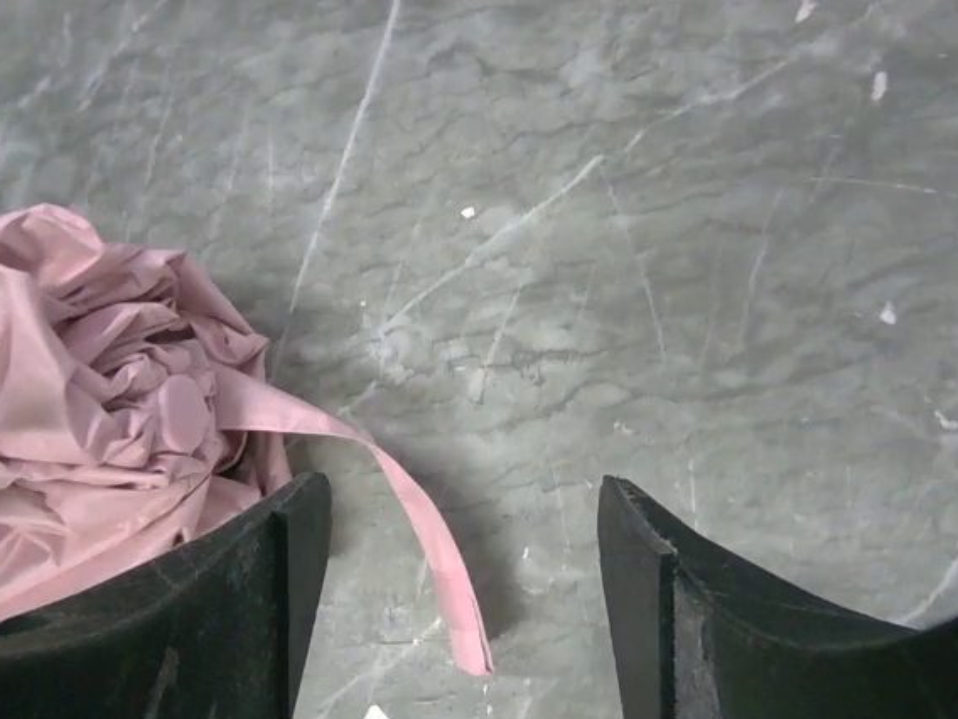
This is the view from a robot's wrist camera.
Split the photo with one vertical cut so the pink strap near x=430, y=542 and the umbrella near x=51, y=405 land in different parts: is the pink strap near x=430, y=542 in the left or right part?
=> right
Tapping the pink strap near x=430, y=542 on its right side as the camera sees it: will that move the pink strap near x=430, y=542 away from the umbrella near x=51, y=405?
=> no
